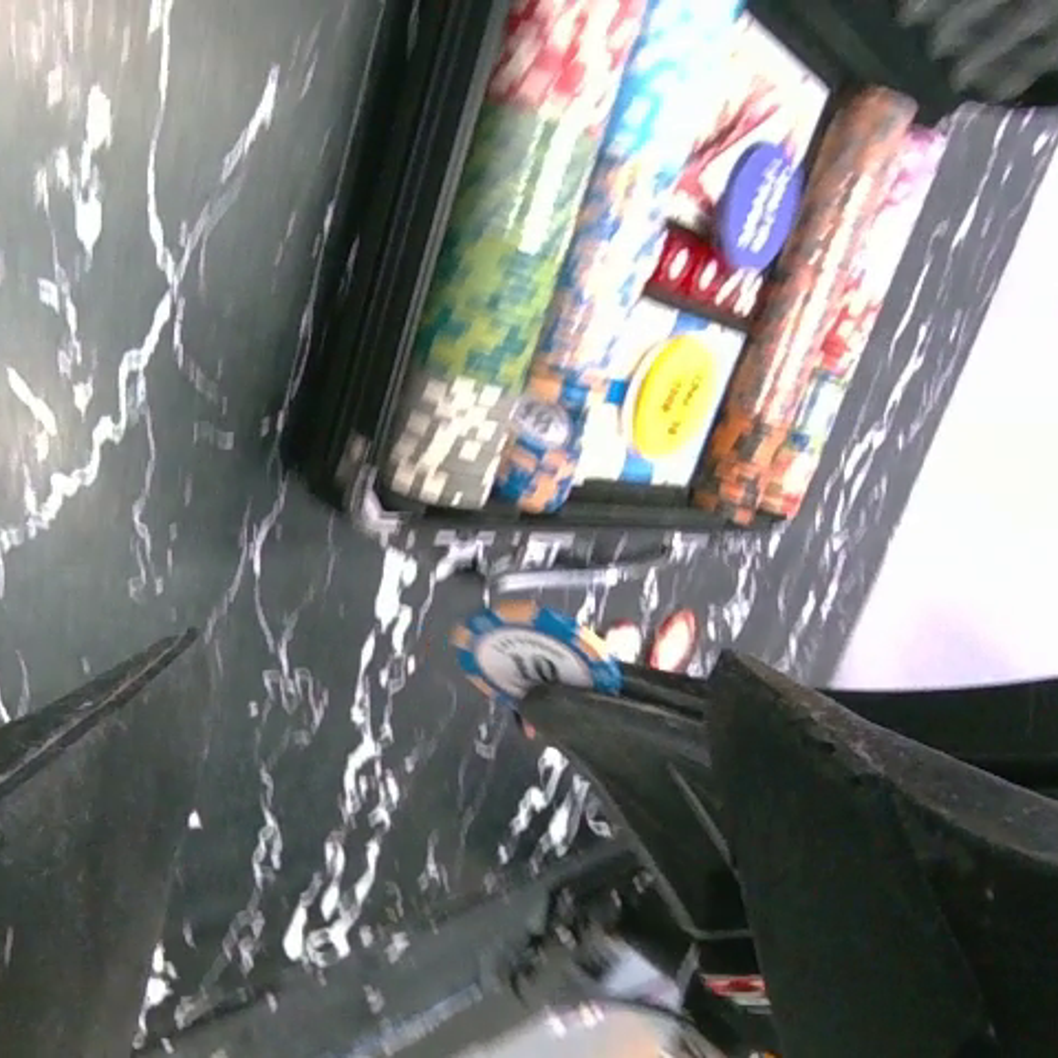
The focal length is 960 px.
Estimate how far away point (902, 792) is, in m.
0.085
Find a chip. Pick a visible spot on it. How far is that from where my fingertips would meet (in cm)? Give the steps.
Where the fingertips would meet: at (450, 652), depth ~ 14.9 cm
Chip: at (525, 649), depth ~ 22.3 cm
Forward = object depth - fingertip depth = 22.3 - 14.9 = 7.4 cm
Right of the fingertips ~ 1.6 cm
Down from the fingertips ~ 0.8 cm
Distance = sqrt(forward**2 + right**2 + down**2) = sqrt(7.4**2 + 1.6**2 + 0.8**2) = 7.6 cm
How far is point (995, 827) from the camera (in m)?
0.076
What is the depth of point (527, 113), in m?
0.248
